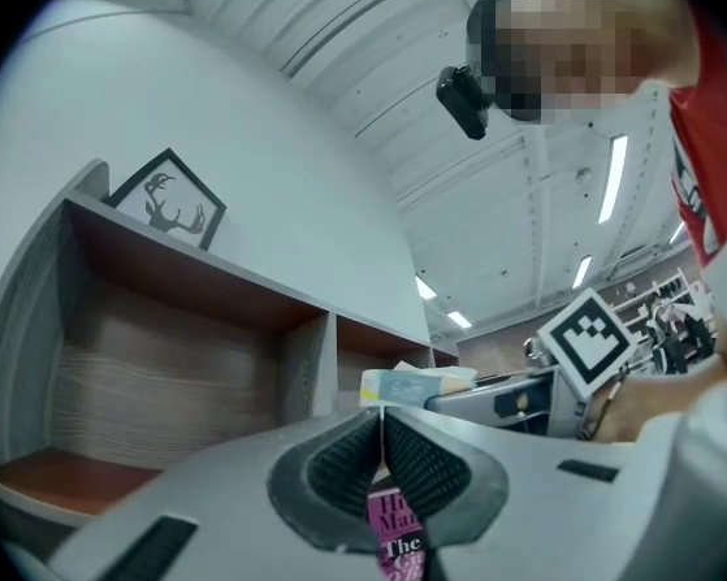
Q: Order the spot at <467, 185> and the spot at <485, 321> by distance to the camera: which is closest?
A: The spot at <467, 185>.
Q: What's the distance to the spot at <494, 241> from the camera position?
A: ~234 centimeters.
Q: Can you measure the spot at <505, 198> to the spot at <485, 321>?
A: ~373 centimeters.
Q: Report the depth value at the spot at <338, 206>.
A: ~69 centimeters.
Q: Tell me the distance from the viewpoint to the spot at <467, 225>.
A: ~213 centimeters.
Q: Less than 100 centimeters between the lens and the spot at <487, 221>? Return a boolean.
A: False
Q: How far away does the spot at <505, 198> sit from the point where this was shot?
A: ~177 centimeters.
